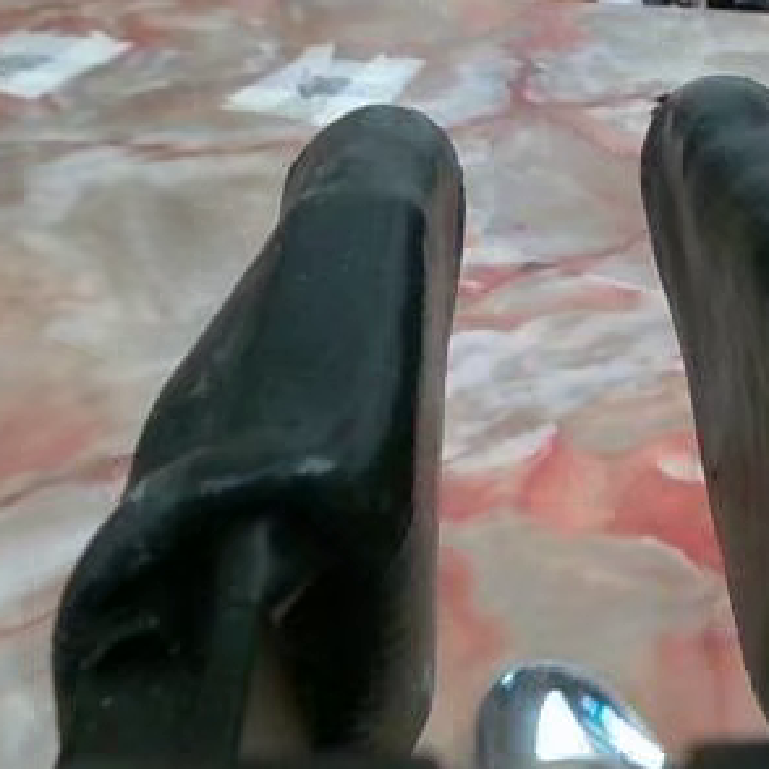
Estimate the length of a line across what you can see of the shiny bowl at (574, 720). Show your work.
Physical size ≈ 3.9 cm
Endpoints: (476, 722), (641, 719)
Size in the image = √((641 − 476)² + (722 − 719)²) = 165 px
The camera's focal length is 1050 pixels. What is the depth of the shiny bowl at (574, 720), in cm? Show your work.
Depth = focal length × physical size ÷ size in the image = 1050 × 3.9 ÷ 165 = 24.8 cm
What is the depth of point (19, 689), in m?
0.265
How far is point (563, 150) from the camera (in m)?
0.548
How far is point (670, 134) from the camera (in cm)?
9.9
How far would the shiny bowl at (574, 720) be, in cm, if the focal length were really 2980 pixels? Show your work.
Depth = focal length × physical size ÷ size in the image = 2980 × 3.9 ÷ 165 = 70.4 cm
